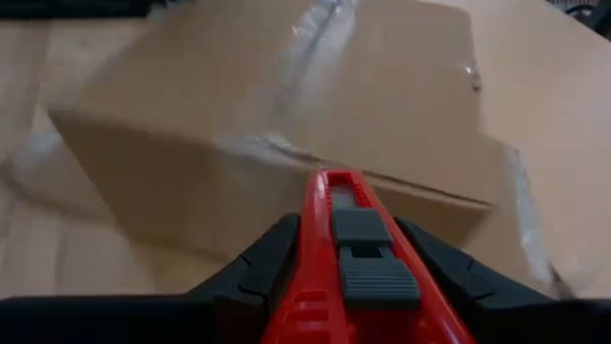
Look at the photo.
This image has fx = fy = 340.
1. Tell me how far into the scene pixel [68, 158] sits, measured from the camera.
415 millimetres
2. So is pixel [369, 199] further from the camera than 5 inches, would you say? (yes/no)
No
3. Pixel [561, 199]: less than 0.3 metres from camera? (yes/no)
No
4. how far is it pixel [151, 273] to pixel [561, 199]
554 millimetres
